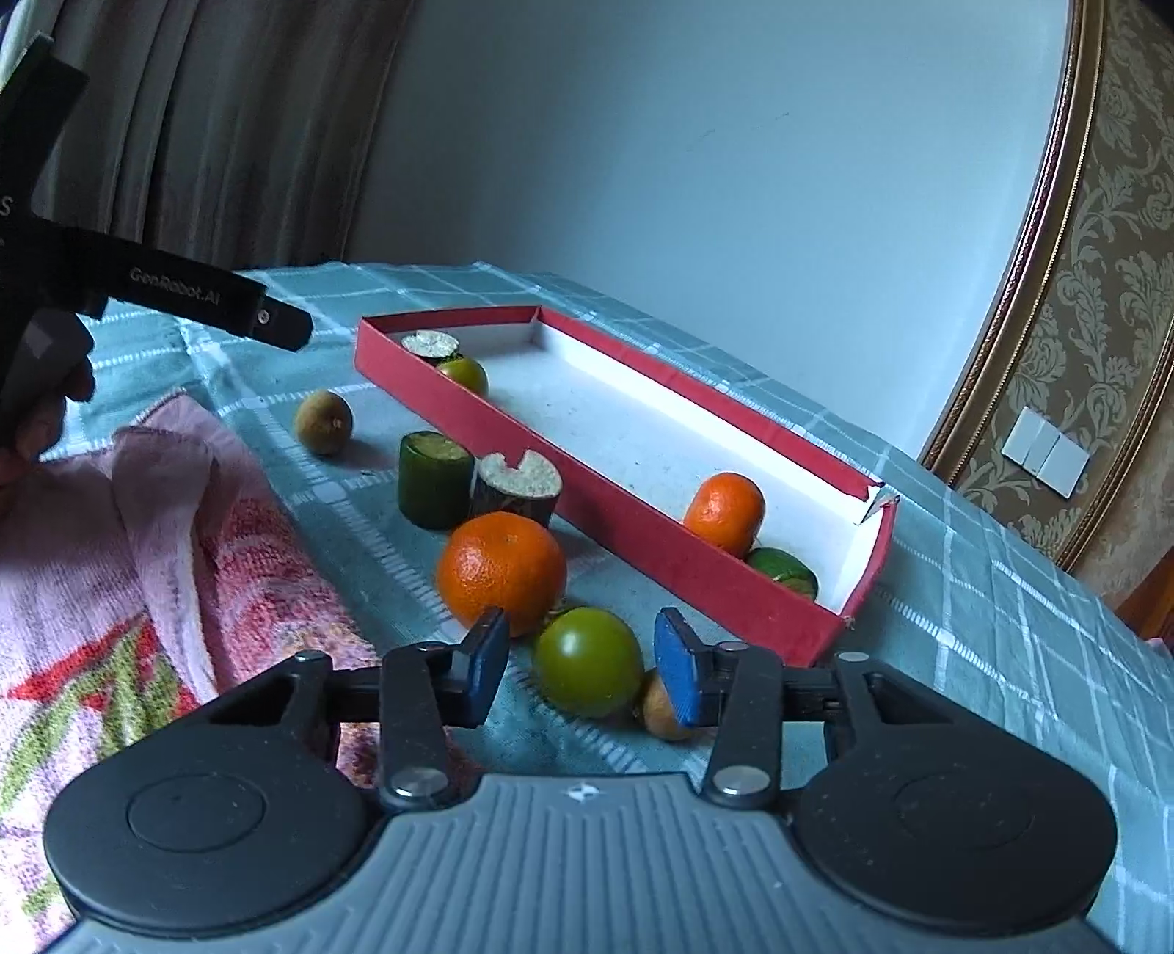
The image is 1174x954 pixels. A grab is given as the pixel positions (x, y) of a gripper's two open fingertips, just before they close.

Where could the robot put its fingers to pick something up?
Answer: [[289, 409], [362, 466]]

